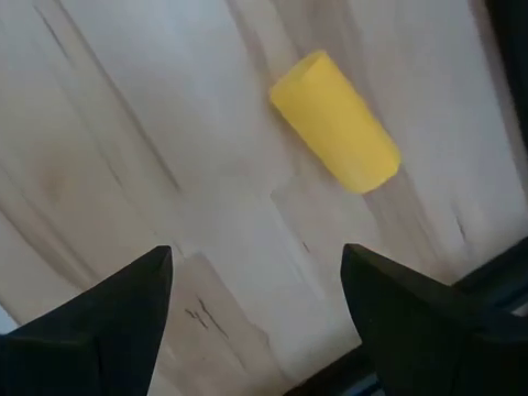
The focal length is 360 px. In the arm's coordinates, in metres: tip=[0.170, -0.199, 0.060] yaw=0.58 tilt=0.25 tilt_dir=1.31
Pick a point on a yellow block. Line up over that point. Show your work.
Yellow block: at (334, 121)
Where the gripper would land: (218, 210)
Gap right in the image ~ 0.047 m
Gap up in the image ~ 0.044 m
Image right, in the arm's axes = (cos(yaw), sin(yaw)) = (cos(0.58), sin(0.58)) = (0.836, 0.548)
Image up, in the arm's axes = (-sin(yaw), cos(yaw)) = (-0.548, 0.836)
Move = gap right * image right + gap up * image up = 0.047 * (0.836, 0.548) + 0.044 * (-0.548, 0.836) = (0.015, 0.063) m
Goal = tip + move = (0.170, -0.199) + (0.015, 0.063) = (0.185, -0.136) m
Distance to move = sqrt(0.015**2 + 0.063**2) = 0.065 m
Lined up to begin with (within 0.02 m)? 0.065 >= 0.02, so no
